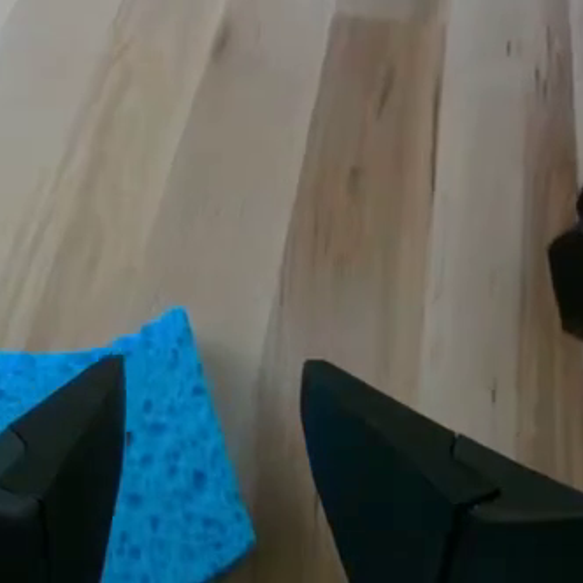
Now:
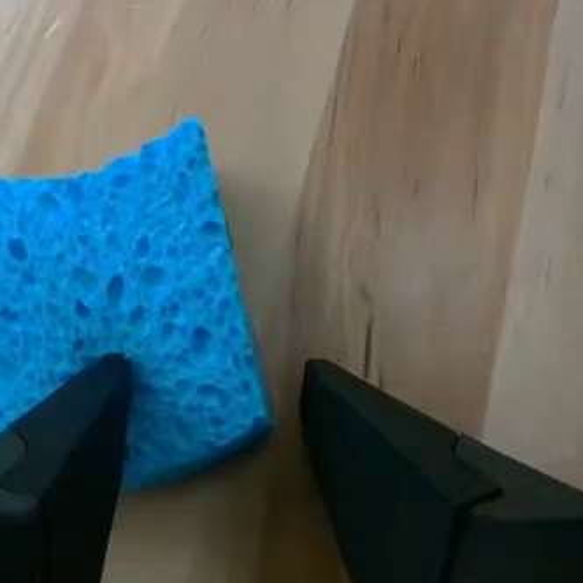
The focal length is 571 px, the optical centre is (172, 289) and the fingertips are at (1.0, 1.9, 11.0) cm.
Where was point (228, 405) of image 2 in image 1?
[226, 532]
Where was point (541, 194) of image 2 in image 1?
[431, 362]
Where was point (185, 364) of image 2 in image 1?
[189, 499]
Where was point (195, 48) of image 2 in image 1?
[172, 240]
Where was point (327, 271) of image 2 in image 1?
[284, 415]
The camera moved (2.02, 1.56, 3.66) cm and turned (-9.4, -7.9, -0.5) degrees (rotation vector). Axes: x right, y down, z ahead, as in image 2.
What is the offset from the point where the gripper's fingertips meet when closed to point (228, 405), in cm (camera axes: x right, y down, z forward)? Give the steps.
In image 1: (226, 532)
Lens distortion: small
Without the rotation = (226, 532) rotated by (9.4, 7.9, 0.5) degrees = (300, 432)
Shift in x = 300 - 228 = 72 px
Pixels from centre = 300 - 172 = 128 px
Depth = (focal length * move right - pixels from centre * move ahead) / shift = (571 * 2.02 - 128 * 3.66) / 72 = (1153.42 - 468.48) / 72 = 684.94 / 72 = 9.5 cm
Right of the camera = (x - centre x) * depth / focal length = (228 - 172) * 9.5 / 571 = 0.9 cm
Down from the camera = (y - centre y) * depth / focal length = (405 - 289) * 9.5 / 571 = 1.9 cm
Offset = (right, down, depth) - fingertips = (0.9, 1.9, 9.5) - (1.0, 1.9, 11.0) = (-0.1, 0.0, -1.5) cm
Between the fingers? yes
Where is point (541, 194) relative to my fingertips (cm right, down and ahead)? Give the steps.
In image 1: (431, 362)
Lens distortion: small
Without the rotation = (431, 362) rotated by (9.4, 7.9, 0.5) degrees = (530, 273)
Shift in y = 273 - 194 = 79 px
Pixels from centre = 273 - 289 = -16 px
Depth = (focal length * move down - pixels from centre * move ahead) / shift = (571 * 1.56 - (-16) * 3.66) / 79 = (890.76 - (-58.56)) / 79 = 949.32 / 79 = 12.0 cm
Right of the camera = (x - centre x) * depth / focal length = (541 - 172) * 12.0 / 571 = 7.8 cm
Down from the camera = (y - centre y) * depth / focal length = (194 - 289) * 12.0 / 571 = -2.0 cm
Offset = (right, down, depth) - fingertips = (7.8, -2.0, 12.0) - (1.0, 1.9, 11.0) = (6.8, -3.9, 1.0) cm
Between the fingers? no
